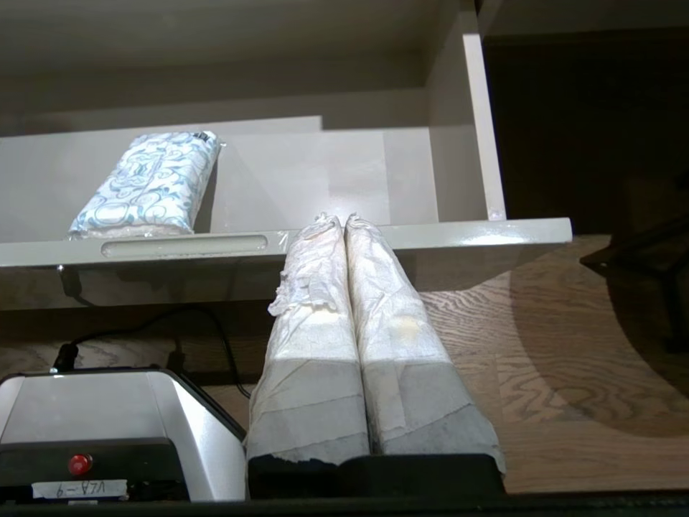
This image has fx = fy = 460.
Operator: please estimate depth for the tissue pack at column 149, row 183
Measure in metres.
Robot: About 0.430 meters.
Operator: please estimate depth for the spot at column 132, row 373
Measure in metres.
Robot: About 0.623 meters.
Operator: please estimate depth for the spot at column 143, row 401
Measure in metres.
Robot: About 0.614 meters.
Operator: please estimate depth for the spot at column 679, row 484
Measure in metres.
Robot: About 0.878 meters.
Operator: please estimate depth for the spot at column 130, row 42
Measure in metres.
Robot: About 0.514 meters.
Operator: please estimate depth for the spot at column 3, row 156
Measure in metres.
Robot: About 0.535 meters.
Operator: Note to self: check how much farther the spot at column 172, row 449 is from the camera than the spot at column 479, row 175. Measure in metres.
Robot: It's 0.197 meters deeper.
